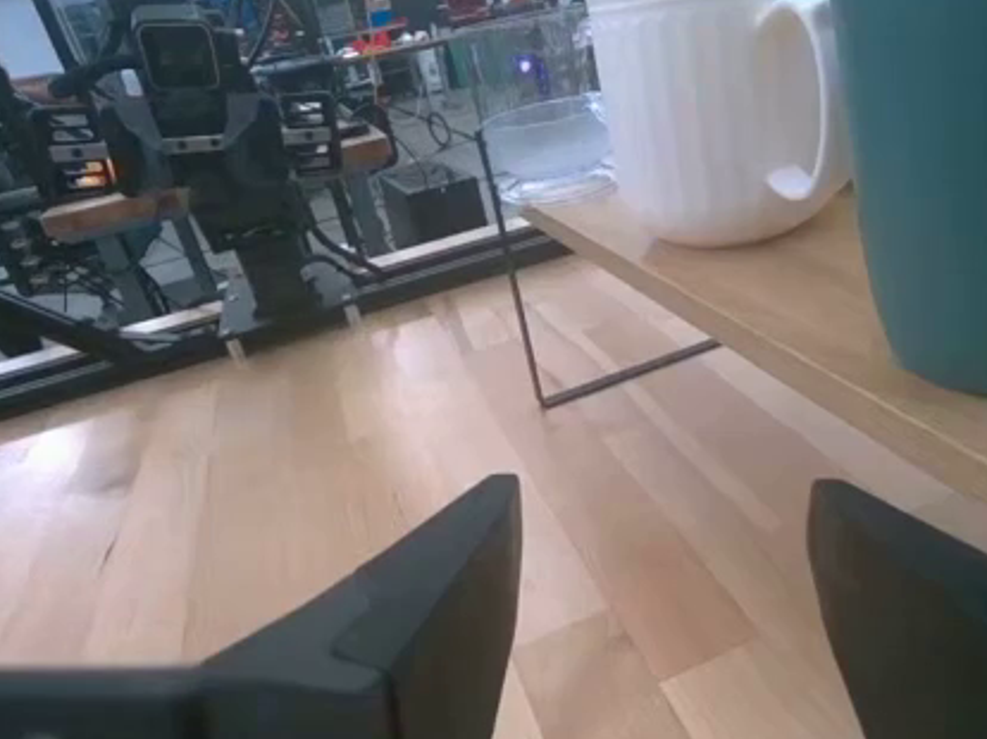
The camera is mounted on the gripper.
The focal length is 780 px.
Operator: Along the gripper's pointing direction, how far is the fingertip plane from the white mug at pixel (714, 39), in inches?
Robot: 6.4 in
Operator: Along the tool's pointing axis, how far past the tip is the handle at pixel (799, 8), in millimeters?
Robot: 140 mm
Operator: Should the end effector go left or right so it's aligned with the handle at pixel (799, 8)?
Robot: right
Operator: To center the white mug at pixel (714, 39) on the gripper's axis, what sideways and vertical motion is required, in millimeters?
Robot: 23 mm to the right / 76 mm up
